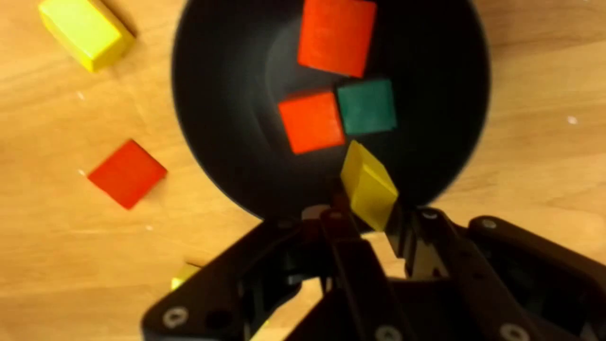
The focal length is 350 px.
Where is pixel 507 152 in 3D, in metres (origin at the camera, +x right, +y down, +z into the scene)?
(0.146, -0.014, 0.250)

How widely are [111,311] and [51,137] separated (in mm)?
214

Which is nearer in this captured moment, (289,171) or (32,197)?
(289,171)

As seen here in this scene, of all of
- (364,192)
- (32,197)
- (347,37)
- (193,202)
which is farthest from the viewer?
(32,197)

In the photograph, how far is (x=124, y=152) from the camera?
0.926ft

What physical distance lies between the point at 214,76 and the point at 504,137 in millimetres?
203

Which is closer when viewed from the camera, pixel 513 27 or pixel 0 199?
pixel 513 27

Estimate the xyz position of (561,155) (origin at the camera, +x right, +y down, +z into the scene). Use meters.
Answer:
(0.181, -0.012, 0.246)

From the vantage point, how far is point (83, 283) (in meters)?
0.383

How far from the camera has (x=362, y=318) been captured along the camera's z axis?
7.1 cm

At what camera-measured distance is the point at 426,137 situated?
22.1cm

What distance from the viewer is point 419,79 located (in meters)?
0.223

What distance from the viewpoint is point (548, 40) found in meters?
0.215

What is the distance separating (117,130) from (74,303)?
244 mm

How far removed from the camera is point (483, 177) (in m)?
0.261

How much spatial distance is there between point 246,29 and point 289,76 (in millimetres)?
43

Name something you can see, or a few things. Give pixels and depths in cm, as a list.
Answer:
- green block (367, 106): 22.1 cm
- yellow block (371, 186): 15.1 cm

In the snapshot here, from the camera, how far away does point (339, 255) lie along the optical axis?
9.6cm
